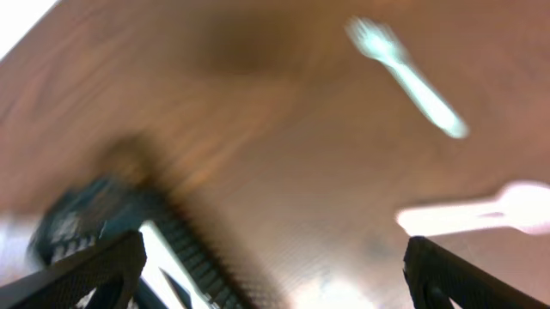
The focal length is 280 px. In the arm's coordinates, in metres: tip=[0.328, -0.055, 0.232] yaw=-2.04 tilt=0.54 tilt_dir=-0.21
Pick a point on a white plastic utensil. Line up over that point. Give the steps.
White plastic utensil: pixel (375, 39)
Where the gripper would land: (304, 200)
Gap right in the image ≈ 0.087 m
Gap up in the image ≈ 0.194 m
Image right, in the arm's axes = (cos(yaw), sin(yaw)) = (cos(-2.04), sin(-2.04)) = (-0.452, -0.892)
Image up, in the arm's axes = (-sin(yaw), cos(yaw)) = (0.892, -0.452)
Move = gap right × image right + gap up × image up = 0.087 × (-0.452, -0.892) + 0.194 × (0.892, -0.452) = (0.134, -0.165) m
Goal = tip + move = (0.328, -0.055) + (0.134, -0.165) = (0.462, -0.220) m
Length of the move = √(0.134² + (-0.165)²) = 0.213 m
Lined up to begin with (within 0.02 m)? 0.213 ≥ 0.02, so no
